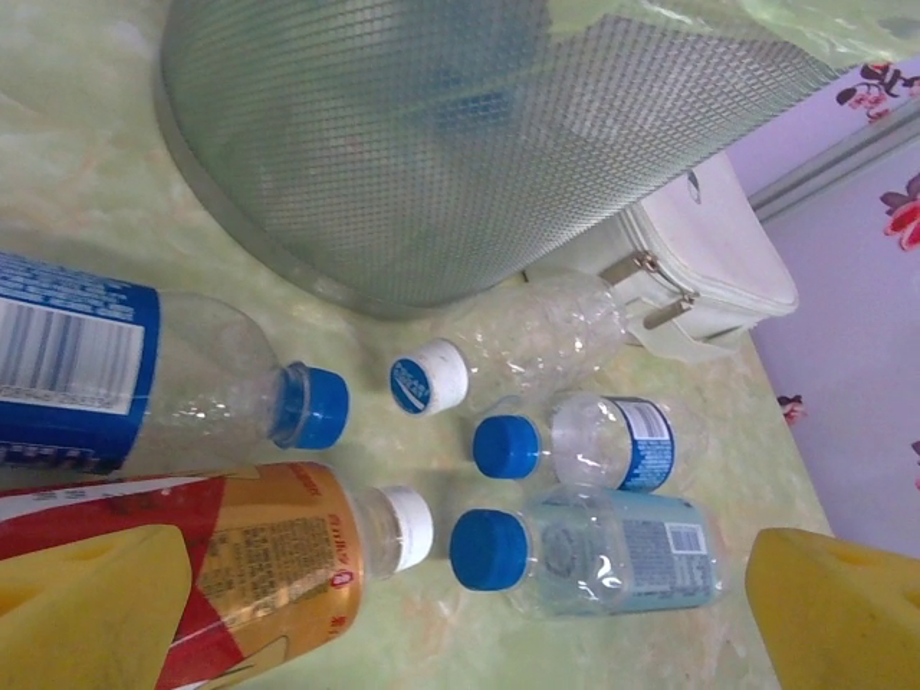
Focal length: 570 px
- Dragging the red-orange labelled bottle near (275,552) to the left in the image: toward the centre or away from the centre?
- Away from the centre.
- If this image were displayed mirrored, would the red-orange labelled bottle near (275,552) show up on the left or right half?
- Right.
